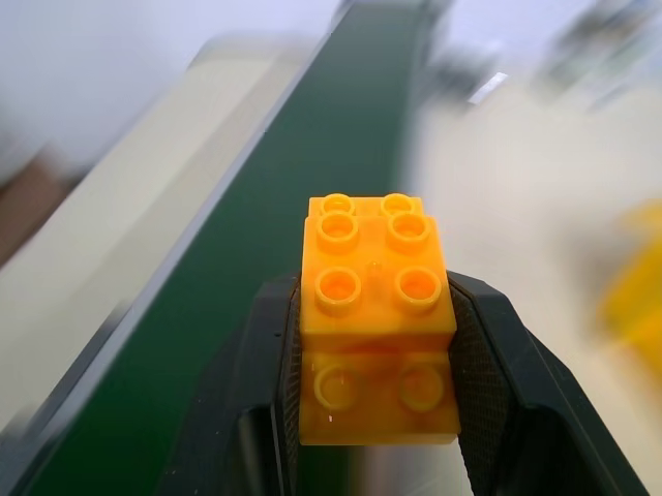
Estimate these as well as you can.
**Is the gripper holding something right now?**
Yes, it is.

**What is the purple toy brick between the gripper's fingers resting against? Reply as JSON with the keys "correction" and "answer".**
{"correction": "The toy brick is orange, not purple.", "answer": "It is pressed between the two dark gripper fingers."}

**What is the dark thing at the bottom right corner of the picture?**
It is one of the gripper's black fingers.

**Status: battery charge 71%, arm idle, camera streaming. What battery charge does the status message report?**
The battery charge is reported as 71%.

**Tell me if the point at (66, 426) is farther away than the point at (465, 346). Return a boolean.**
true

